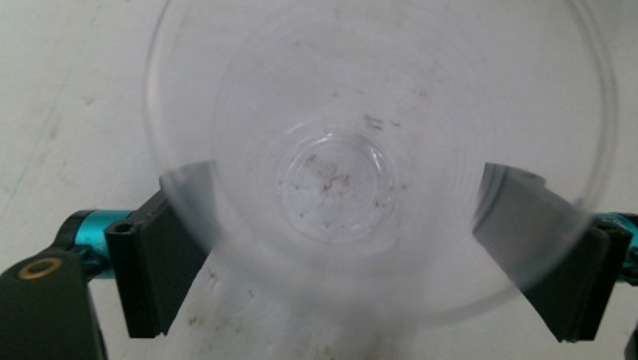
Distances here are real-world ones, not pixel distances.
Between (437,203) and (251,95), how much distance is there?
0.092m

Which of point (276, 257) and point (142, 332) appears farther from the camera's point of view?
point (276, 257)

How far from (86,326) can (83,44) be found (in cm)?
15.1

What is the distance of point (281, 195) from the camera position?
141 millimetres

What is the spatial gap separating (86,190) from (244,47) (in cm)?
9.1

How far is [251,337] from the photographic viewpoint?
13.0cm

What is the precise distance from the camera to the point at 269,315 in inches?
5.19

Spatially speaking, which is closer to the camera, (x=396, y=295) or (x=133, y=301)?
(x=133, y=301)

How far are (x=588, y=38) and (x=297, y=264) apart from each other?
0.172 meters

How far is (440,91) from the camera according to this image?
0.499ft

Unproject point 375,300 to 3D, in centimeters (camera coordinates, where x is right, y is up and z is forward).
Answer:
(2.2, -4.7, 13.4)

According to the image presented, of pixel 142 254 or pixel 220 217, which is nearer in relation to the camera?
pixel 142 254

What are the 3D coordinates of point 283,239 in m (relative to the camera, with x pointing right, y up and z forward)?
(-0.015, -0.024, 0.137)

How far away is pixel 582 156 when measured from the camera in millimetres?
149

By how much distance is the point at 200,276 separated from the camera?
134 mm

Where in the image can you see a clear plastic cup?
[339,178]

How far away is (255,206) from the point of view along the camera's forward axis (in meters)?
0.140

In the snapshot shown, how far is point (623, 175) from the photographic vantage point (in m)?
0.148
